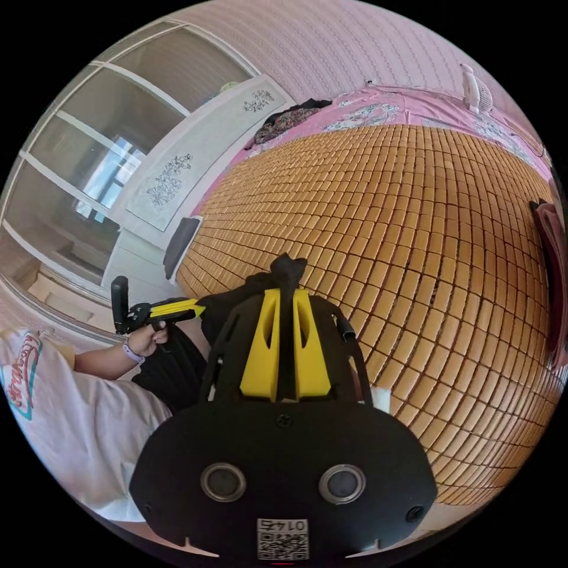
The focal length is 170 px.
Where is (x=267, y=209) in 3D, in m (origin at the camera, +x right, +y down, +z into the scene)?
(-0.048, -0.217, 0.415)

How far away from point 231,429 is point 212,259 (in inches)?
19.59

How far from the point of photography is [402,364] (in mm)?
147

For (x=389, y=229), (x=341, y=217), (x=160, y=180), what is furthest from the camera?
(x=160, y=180)

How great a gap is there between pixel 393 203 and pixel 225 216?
53.9 cm

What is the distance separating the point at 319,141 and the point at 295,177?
0.229 m

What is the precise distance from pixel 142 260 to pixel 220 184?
0.738 m

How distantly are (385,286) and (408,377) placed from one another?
4.48 inches

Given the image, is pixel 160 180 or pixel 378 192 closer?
pixel 378 192

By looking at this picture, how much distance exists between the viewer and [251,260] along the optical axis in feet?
1.197

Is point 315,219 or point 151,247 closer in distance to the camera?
point 315,219

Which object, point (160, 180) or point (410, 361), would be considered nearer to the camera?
point (410, 361)

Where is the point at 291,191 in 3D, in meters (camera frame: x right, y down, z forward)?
(0.017, -0.256, 0.388)

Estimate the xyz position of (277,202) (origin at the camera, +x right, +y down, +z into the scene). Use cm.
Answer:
(-2.1, -23.1, 40.2)

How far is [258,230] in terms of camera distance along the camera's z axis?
0.388 m

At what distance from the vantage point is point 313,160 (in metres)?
0.396

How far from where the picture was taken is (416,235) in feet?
0.608

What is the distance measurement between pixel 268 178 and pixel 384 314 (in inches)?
21.14

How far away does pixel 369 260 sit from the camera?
0.217 m

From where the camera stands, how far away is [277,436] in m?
0.039

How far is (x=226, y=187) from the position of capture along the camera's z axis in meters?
0.725

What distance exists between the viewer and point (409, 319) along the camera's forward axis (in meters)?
0.161

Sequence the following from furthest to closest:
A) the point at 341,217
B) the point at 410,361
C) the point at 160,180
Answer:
the point at 160,180, the point at 341,217, the point at 410,361
